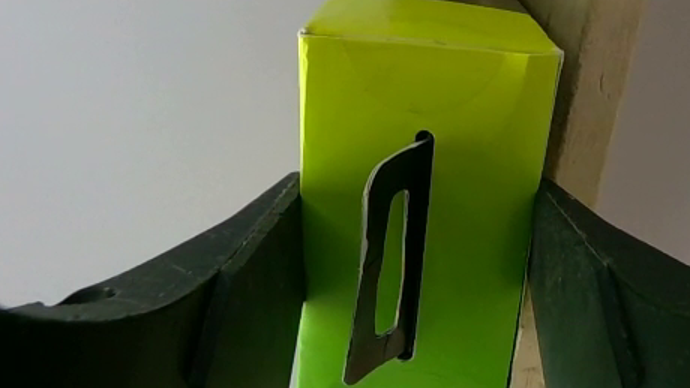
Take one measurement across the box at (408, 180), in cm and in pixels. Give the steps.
Actual span ≈ 4.9 cm
Edge pixels: (302, 176), (537, 186)
Apparent span = √((537 − 302)² + (186 − 176)²) = 235 px
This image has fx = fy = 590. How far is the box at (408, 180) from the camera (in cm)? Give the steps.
Distance = focal length × actual span / apparent span = 590 × 4.9 / 235 = 12.3 cm
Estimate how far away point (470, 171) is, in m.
0.12
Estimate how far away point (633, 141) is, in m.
0.40
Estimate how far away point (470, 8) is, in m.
0.16
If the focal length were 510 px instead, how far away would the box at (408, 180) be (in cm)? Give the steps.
Distance = focal length × actual span / apparent span = 510 × 4.9 / 235 = 10.6 cm
